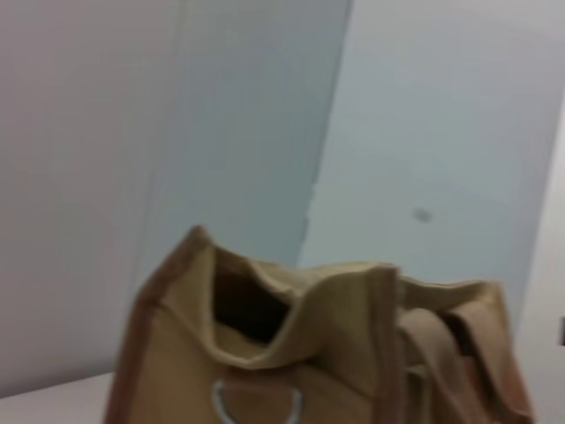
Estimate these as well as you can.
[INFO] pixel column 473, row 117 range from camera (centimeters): 88.9
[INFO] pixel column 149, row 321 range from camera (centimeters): 25.3
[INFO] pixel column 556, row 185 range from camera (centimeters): 97.0
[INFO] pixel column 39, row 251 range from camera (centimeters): 50.4
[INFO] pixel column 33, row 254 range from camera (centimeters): 49.9
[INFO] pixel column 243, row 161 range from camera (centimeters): 75.0
